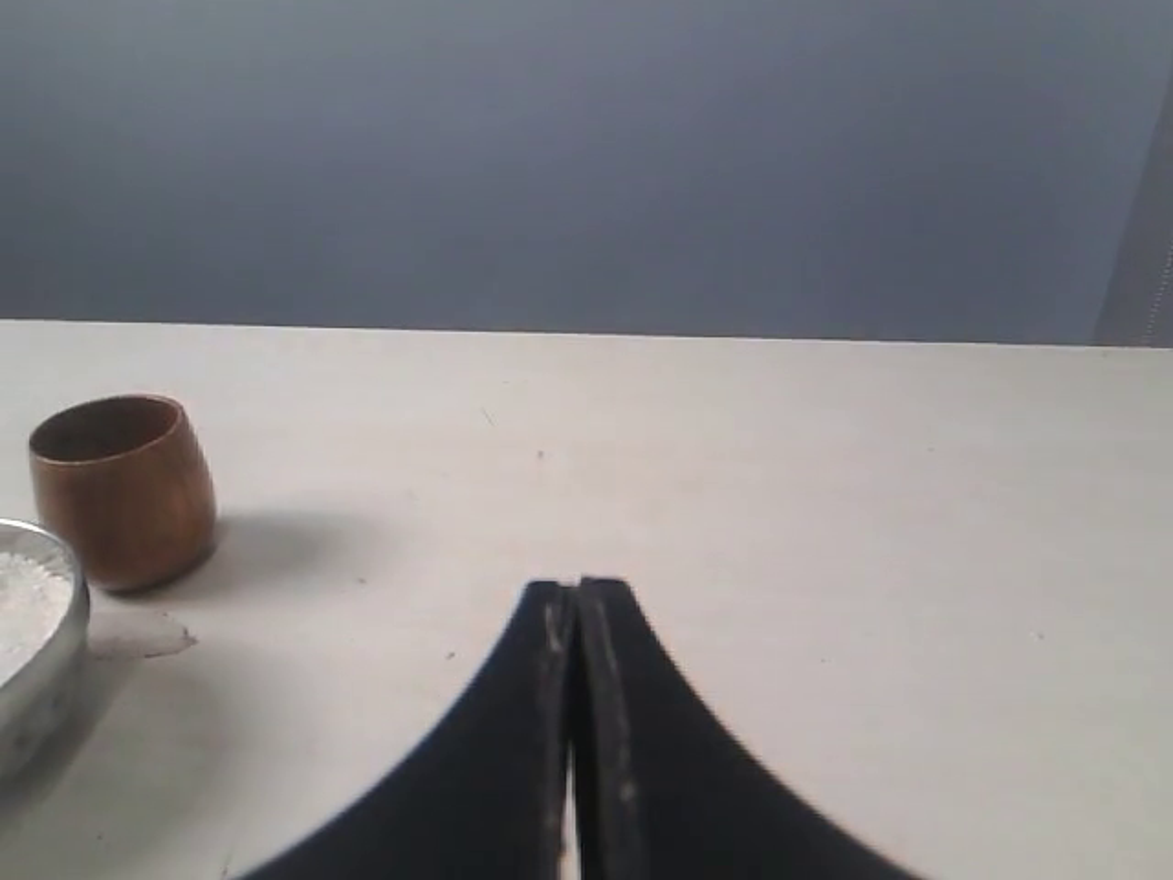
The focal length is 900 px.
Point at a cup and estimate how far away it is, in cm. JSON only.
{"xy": [123, 490], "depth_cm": 39.9}
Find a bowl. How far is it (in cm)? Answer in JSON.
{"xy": [46, 615], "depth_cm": 34.2}
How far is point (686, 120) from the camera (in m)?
0.840
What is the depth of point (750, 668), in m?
0.385
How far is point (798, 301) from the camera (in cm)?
92.1
